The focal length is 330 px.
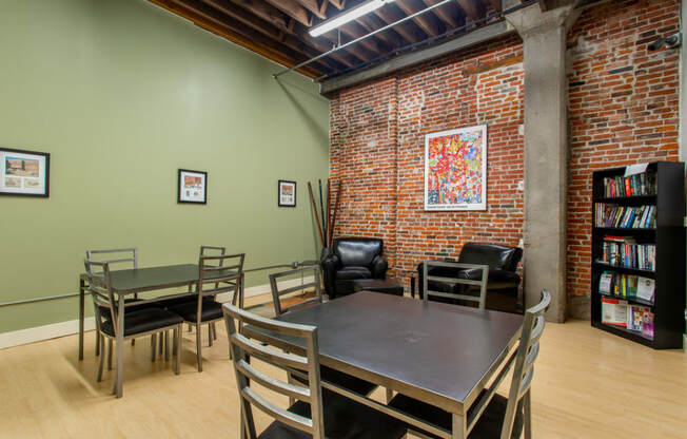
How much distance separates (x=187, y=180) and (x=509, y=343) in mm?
4138

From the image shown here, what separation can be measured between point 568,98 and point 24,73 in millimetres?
5831

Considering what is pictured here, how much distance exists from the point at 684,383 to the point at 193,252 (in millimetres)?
4912

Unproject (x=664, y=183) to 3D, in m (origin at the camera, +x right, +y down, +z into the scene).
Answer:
(2.97, -0.34, 3.05)

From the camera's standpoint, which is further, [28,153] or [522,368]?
[28,153]

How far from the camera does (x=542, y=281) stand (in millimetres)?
3934

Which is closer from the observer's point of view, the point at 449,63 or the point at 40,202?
the point at 40,202

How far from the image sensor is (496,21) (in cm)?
423

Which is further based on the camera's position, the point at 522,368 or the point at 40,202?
the point at 40,202

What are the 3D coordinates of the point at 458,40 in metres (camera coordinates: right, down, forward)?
(1.61, -2.49, 4.59)

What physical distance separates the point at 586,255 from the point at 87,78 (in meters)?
5.94

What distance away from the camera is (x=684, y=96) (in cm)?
330

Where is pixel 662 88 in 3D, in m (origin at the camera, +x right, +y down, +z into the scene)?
(3.42, -1.41, 3.53)

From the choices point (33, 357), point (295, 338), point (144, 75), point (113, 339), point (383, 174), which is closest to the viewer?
point (295, 338)

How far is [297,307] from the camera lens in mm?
2084

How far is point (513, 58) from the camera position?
4375 mm

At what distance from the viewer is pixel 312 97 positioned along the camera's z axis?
6102 millimetres

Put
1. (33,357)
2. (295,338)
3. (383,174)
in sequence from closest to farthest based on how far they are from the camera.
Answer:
(295,338)
(33,357)
(383,174)

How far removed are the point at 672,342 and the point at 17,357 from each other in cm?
580

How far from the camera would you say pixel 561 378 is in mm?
2502

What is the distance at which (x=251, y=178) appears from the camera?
5.06 meters

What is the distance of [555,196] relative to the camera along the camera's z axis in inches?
151

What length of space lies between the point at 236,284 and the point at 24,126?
2.52 m
